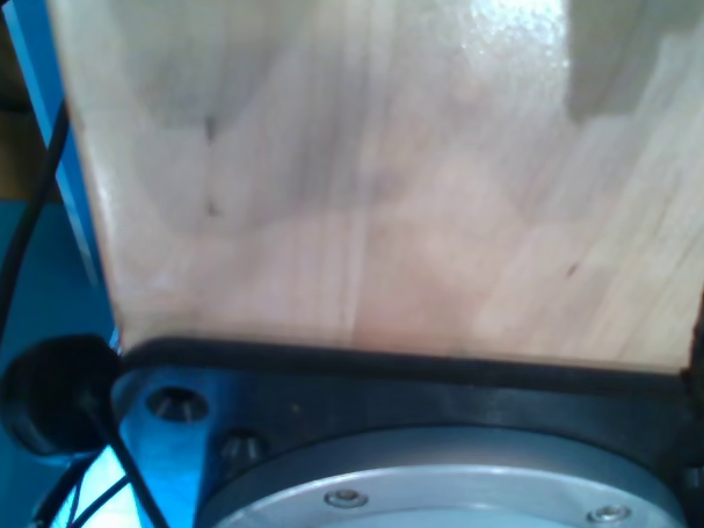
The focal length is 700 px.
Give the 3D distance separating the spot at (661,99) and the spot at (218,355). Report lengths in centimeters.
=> 8.1
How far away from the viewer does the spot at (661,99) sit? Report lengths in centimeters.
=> 9.2
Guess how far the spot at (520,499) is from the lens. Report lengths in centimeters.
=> 14.0
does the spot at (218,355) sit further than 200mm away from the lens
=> no
